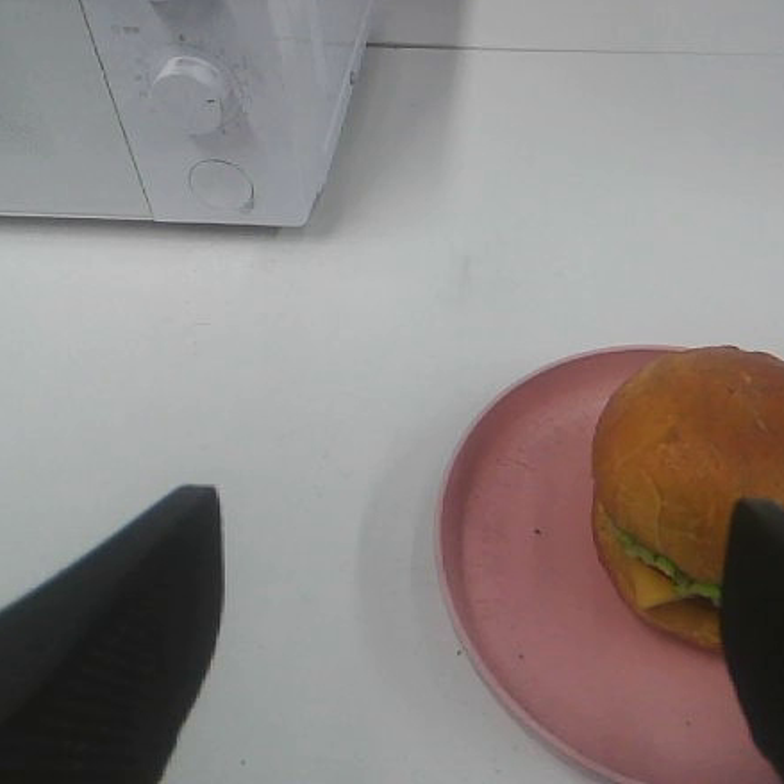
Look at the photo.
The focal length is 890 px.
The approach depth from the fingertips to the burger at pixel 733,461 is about 162 millimeters.
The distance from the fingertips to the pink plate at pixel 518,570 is 271 millimeters.
